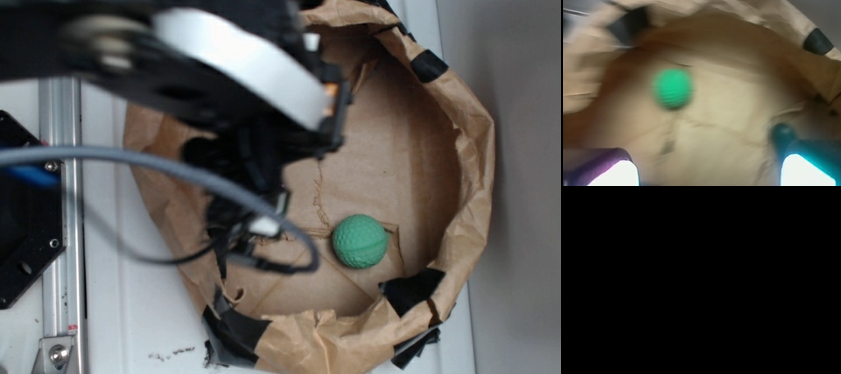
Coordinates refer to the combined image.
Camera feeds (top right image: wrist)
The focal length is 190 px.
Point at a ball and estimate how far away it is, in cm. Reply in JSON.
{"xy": [673, 88], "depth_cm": 19.1}
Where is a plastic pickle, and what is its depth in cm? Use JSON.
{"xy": [782, 133], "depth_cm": 20.0}
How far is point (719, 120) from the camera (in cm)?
21.8
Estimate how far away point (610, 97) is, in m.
0.212
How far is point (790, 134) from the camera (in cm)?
19.7
